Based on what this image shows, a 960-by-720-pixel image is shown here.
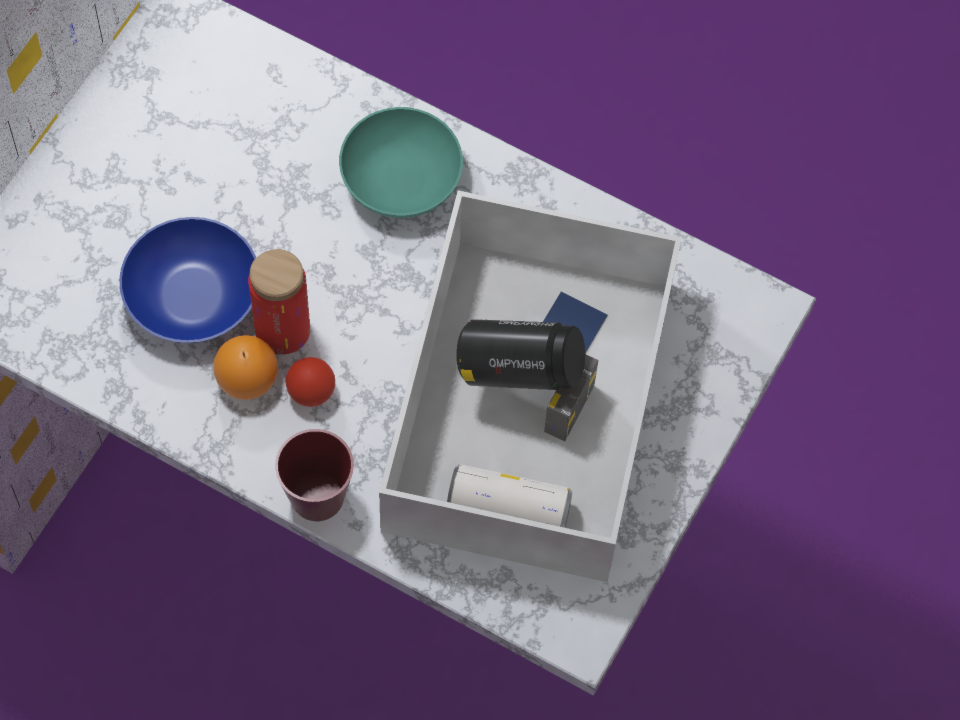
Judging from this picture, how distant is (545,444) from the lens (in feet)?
9.396

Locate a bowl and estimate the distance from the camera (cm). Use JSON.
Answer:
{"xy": [400, 162], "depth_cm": 301.2}

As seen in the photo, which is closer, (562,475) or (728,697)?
(562,475)

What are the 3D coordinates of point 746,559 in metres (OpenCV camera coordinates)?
(0.394, 0.295, 3.722)

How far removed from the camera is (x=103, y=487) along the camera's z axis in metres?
3.745

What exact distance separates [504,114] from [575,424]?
4.093 ft

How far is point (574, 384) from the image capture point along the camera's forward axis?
278.9 centimetres

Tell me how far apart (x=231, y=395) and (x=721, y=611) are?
1.100m

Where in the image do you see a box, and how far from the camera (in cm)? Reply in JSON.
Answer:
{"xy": [570, 402], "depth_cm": 280.9}

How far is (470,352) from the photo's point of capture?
2.795 metres

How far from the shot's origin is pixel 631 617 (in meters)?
2.783

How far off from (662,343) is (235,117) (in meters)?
0.587

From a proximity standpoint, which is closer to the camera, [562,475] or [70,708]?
[562,475]

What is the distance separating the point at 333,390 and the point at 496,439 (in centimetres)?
19.4

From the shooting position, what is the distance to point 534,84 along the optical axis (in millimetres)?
4055

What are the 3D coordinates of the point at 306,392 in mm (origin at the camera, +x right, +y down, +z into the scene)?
(-196, 37, 2836)

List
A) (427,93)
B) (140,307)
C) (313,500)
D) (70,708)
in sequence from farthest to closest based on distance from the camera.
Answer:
(427,93) > (70,708) > (140,307) > (313,500)

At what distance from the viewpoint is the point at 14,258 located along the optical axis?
295.0 centimetres

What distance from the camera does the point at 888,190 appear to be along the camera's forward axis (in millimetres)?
3989
